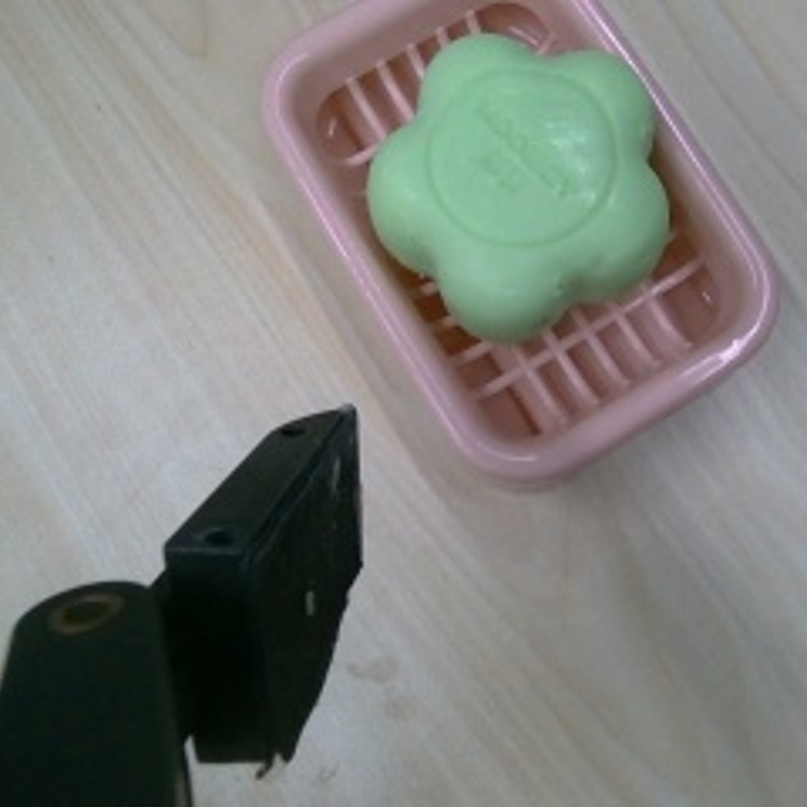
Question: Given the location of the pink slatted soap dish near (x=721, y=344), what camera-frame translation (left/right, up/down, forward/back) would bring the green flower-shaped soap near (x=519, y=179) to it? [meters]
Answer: Right by 0.046 meters; down by 0.032 meters; forward by 0.018 meters

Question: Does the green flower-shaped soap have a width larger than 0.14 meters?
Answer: No

